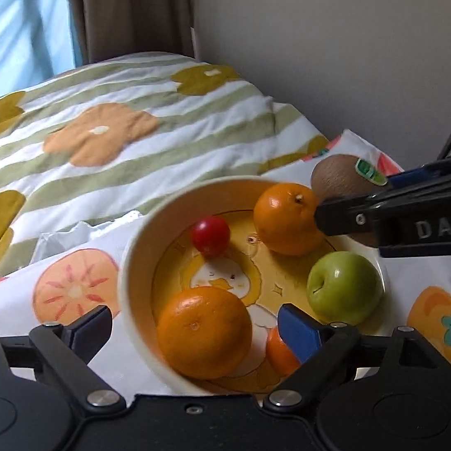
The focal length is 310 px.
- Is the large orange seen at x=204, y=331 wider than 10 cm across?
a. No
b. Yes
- a.
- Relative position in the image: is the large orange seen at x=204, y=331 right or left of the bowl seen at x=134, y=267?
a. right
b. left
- a.
